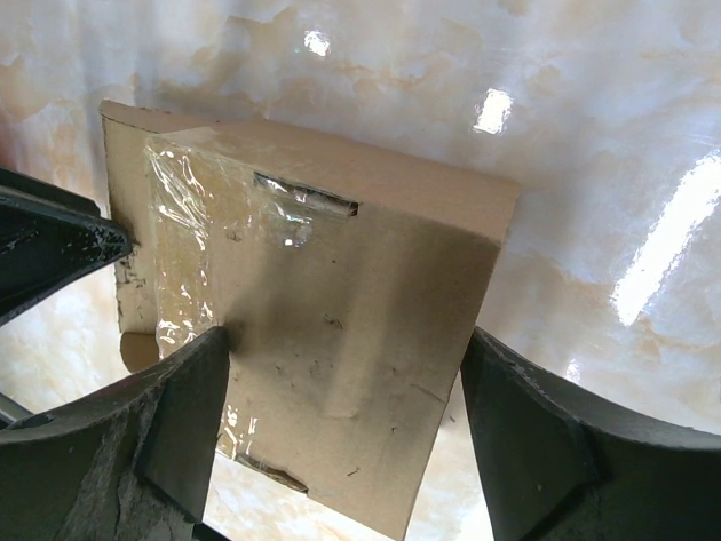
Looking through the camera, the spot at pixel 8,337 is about 31.1 centimetres away.
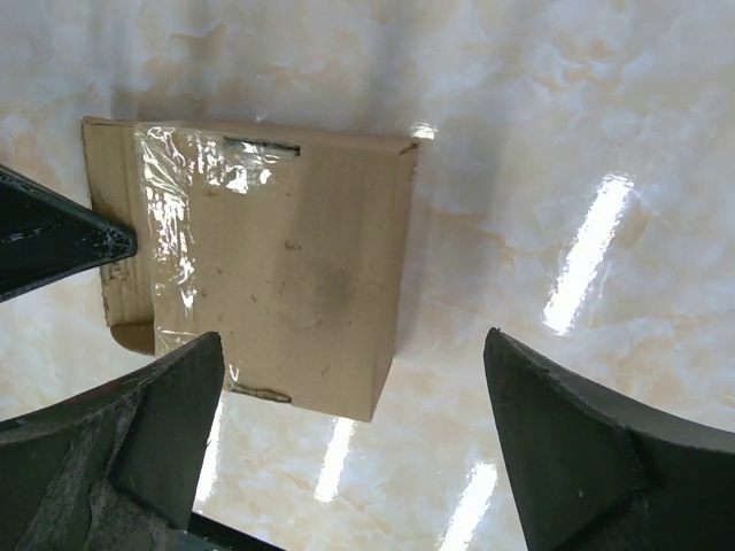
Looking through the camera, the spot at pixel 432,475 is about 26.5 centimetres away.
